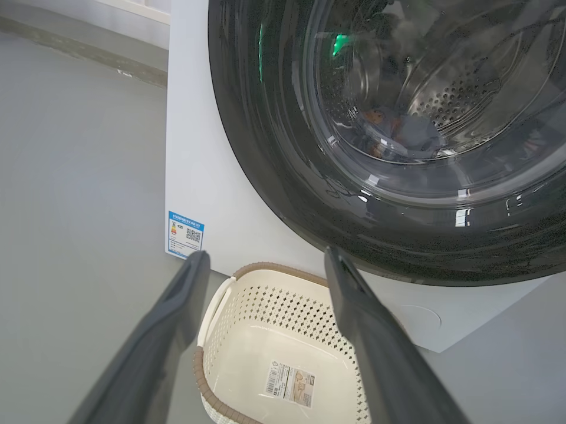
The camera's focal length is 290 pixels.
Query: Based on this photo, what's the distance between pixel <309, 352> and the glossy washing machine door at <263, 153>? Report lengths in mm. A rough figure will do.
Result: 367
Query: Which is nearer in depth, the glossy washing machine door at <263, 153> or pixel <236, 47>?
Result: pixel <236, 47>
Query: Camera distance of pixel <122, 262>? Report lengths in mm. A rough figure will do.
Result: 531
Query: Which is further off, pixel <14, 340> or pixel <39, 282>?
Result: pixel <39, 282>
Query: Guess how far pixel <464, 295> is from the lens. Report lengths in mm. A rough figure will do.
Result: 449
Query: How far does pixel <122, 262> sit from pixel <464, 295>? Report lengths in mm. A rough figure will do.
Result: 593
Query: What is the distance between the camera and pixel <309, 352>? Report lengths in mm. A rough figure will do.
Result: 509
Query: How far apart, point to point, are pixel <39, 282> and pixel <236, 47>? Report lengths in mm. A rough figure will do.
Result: 493
